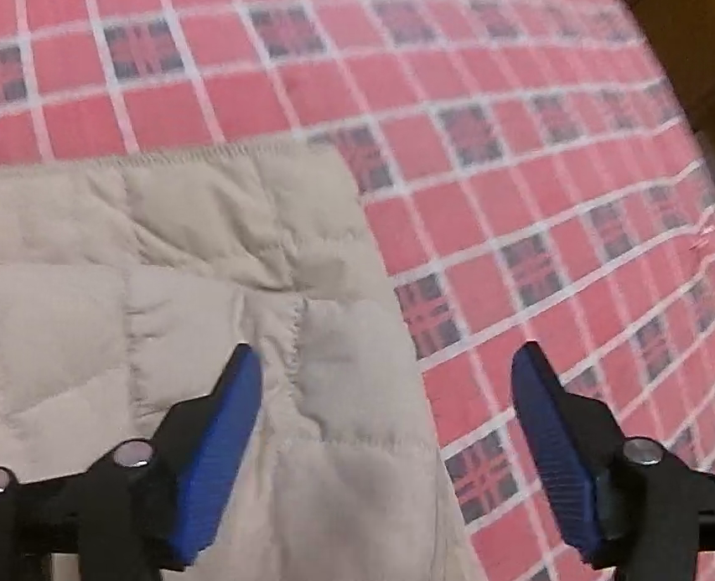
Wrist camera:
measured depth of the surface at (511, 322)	11.8 inches.
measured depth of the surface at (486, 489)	10.4 inches.
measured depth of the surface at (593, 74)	16.4 inches.
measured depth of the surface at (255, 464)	8.4 inches.
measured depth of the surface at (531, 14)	16.0 inches.
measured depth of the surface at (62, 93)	9.1 inches.
